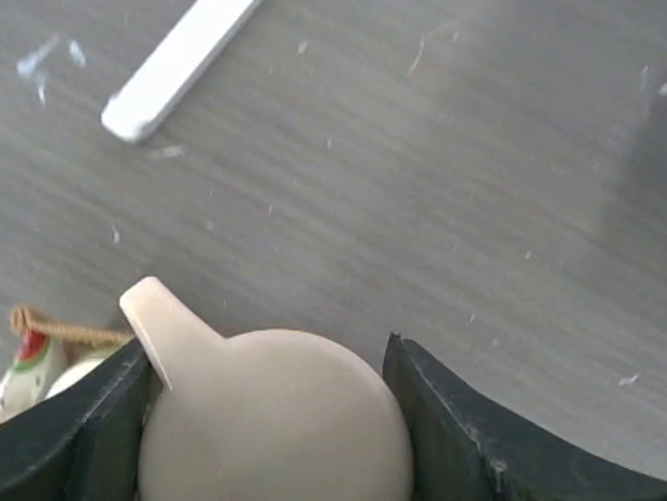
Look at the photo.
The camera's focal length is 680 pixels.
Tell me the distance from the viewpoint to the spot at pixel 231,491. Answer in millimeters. 112 millimeters
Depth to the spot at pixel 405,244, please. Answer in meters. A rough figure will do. 0.46 meters
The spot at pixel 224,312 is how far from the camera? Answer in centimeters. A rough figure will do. 44 centimeters
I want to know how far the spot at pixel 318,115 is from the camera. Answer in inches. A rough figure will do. 19 inches
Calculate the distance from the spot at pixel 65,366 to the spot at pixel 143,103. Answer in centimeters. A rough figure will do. 22 centimeters
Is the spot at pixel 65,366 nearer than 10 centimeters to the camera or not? no
